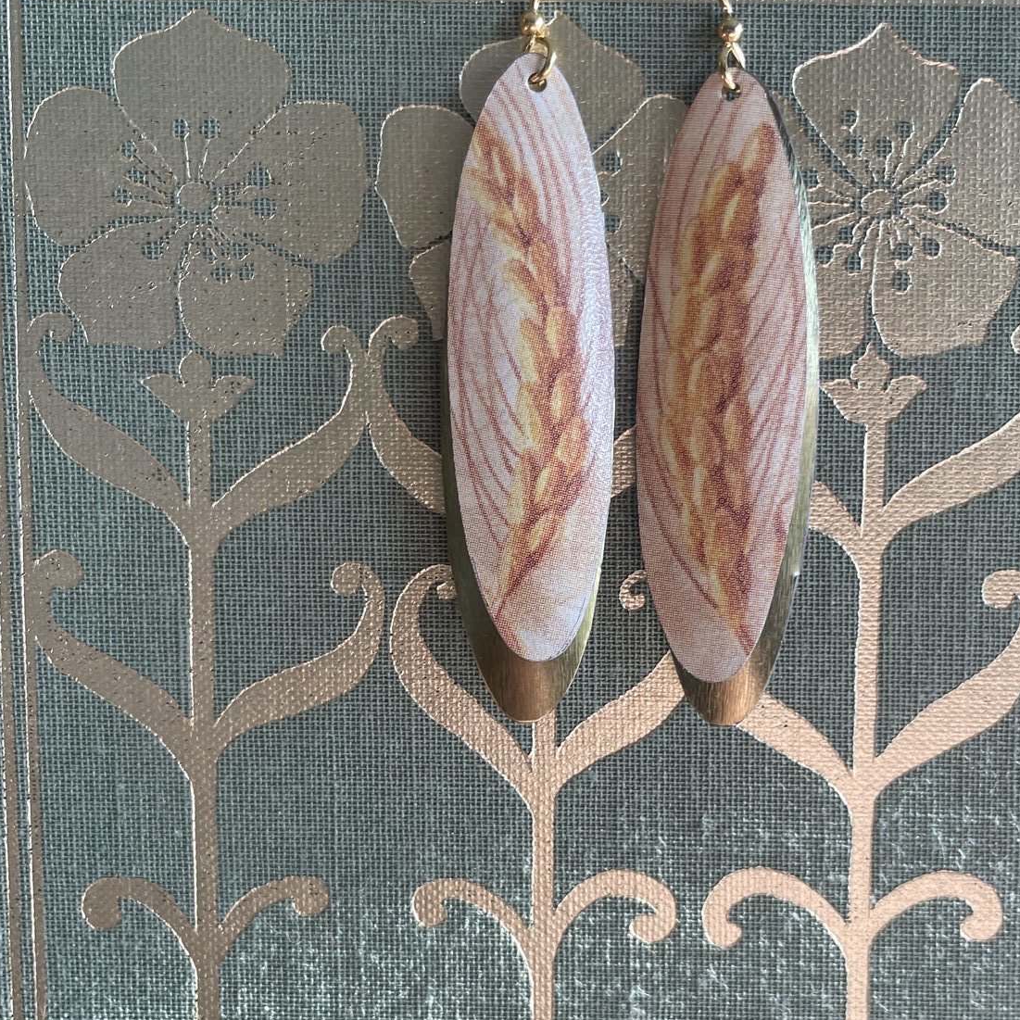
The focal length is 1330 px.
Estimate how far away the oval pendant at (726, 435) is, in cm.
13.8
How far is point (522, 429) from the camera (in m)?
0.14
